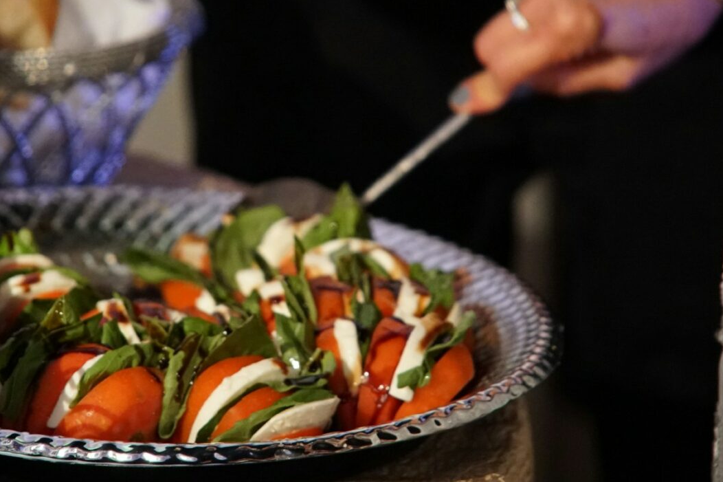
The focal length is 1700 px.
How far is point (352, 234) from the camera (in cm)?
104.1
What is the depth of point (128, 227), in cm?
113.8
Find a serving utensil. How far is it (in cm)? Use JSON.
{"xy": [323, 196], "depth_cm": 111.0}
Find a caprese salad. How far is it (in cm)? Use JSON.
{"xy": [192, 335], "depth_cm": 89.3}
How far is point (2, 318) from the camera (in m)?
0.953
